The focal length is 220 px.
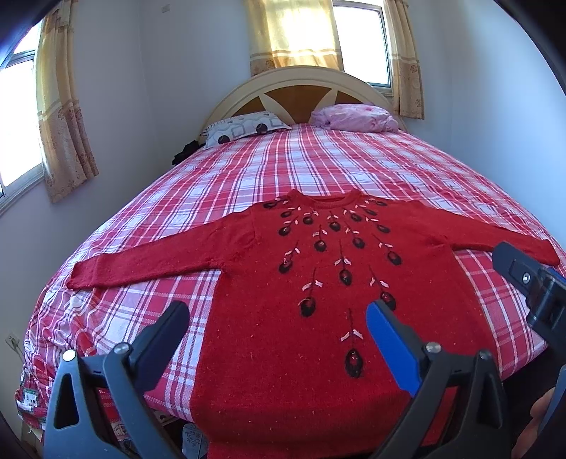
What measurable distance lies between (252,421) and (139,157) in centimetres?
207.1

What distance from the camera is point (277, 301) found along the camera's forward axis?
10.23 inches

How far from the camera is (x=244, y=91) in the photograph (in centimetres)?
152.1

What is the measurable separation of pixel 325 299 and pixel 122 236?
1.699 ft

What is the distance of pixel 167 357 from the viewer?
0.256 feet

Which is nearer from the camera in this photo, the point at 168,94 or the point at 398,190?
the point at 398,190

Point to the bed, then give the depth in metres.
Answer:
(318, 166), 0.676 metres

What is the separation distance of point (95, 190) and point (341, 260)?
1616mm

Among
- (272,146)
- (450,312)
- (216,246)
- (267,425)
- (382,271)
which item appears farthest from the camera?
(272,146)

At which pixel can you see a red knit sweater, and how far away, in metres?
[318, 282], 0.276 metres

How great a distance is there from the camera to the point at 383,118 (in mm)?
1215

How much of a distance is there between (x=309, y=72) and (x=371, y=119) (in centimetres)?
69.4

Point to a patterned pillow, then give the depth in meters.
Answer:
(244,129), 1.308 meters

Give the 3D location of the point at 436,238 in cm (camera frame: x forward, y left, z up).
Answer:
(28.5, -26.3, 0.4)

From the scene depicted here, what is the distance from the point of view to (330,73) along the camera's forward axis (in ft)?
4.432

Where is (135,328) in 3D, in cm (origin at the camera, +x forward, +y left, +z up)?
(24.4, 20.4, -12.7)

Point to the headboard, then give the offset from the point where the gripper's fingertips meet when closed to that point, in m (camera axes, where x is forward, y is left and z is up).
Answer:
[301,92], offset (1.357, -0.205, 1.274)

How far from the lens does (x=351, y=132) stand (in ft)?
3.791

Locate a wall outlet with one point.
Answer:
(14, 341)

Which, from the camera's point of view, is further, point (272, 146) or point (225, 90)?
point (225, 90)

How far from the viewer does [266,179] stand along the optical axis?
0.605 meters

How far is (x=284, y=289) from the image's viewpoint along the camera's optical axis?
0.276 meters
